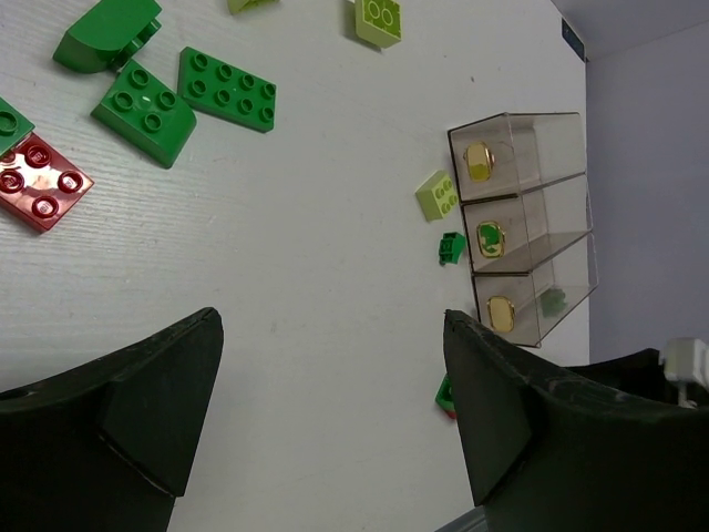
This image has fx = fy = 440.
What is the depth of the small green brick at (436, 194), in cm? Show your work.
Actual size ≈ 3.9 cm
Edge pixels: (429, 178), (445, 215)
Size in the image = √((445 - 429)² + (215 - 178)²) = 40 px
Depth = focal length × actual size / size in the image = 440 × 3.9 / 40 = 42.9 cm
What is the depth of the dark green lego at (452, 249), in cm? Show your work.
Actual size ≈ 3.0 cm
Edge pixels: (452, 233), (452, 263)
Size in the image = 263 - 233 = 30 px
Depth = focal length × actual size / size in the image = 440 × 3.0 / 30 = 44.0 cm
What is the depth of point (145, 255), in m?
0.244
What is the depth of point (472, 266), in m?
0.478
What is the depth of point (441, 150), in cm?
44.6
